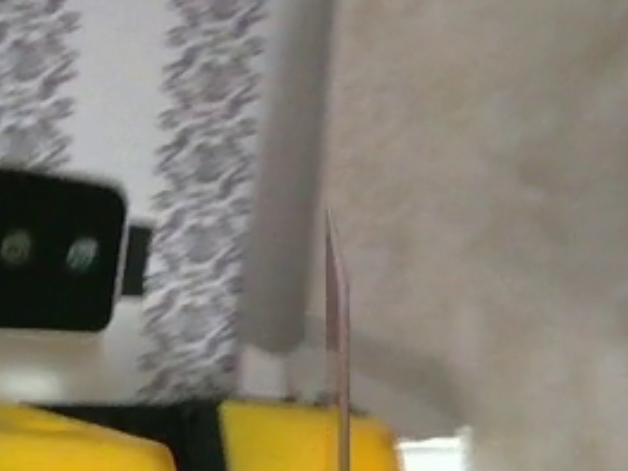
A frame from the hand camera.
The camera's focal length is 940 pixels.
- Which sits in front relative to the camera, the spot at pixel (610, 239) or the spot at pixel (165, 377)?
- Looking at the spot at pixel (610, 239) and the spot at pixel (165, 377), the camera sits closer to the spot at pixel (610, 239).
- how far away is the spot at pixel (217, 98) from the camera in this shot
No need to be exact.
- Relative to the camera, the spot at pixel (217, 98) sits at a depth of 0.69 meters.
- What is the depth value of the spot at pixel (462, 365)? No need to be exact.
- The spot at pixel (462, 365) appears at a camera distance of 0.42 meters.
- Can you tell me whether the spot at pixel (393, 170) or the spot at pixel (55, 10) is closer to the camera?
- Measured from the camera, the closer of the spot at pixel (393, 170) and the spot at pixel (55, 10) is the spot at pixel (393, 170).
